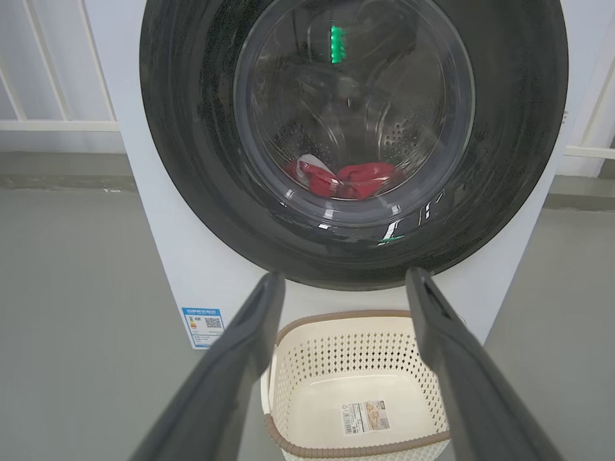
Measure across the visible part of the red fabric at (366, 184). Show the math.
Physical span: about 5.3 cm
Edges: (365, 164), (368, 196)
Span in pixels = sqrt((368 - 365)^2 + (196 - 164)^2) = 32 px
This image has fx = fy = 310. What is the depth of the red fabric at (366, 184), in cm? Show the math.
Depth = focal length * physical span / span in pixels = 310 * 5.3 / 32 = 51.3 cm
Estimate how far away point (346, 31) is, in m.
0.36
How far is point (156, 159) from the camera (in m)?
0.40
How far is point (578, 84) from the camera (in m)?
0.38
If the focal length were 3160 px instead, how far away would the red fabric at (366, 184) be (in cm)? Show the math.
Depth = focal length * physical span / span in pixels = 3160 * 5.3 / 32 = 523.4 cm
